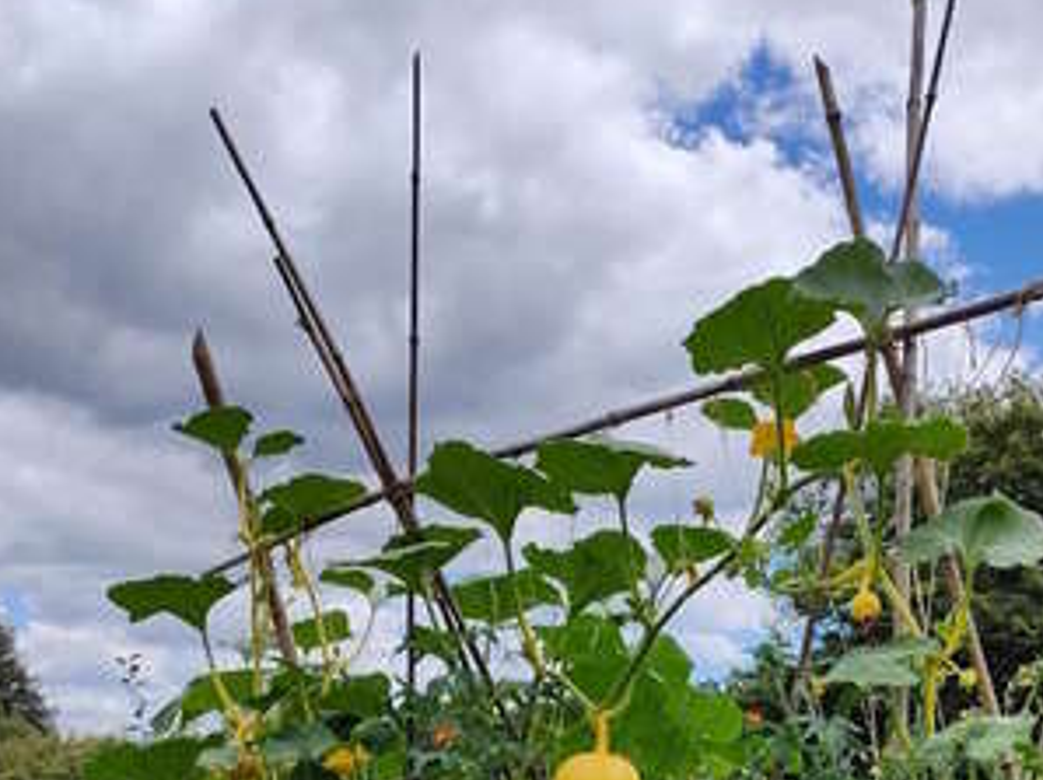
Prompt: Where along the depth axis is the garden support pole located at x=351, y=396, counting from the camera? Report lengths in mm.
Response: Around 3693 mm.

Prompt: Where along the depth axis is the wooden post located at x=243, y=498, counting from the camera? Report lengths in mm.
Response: Around 3804 mm.

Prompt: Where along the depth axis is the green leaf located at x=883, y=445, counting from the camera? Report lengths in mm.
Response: Around 2980 mm.

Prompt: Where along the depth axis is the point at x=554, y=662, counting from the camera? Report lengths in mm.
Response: Around 3285 mm.

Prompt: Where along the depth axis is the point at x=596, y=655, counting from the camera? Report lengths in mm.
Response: Around 3272 mm.

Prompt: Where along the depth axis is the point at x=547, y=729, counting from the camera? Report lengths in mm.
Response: Around 3281 mm.

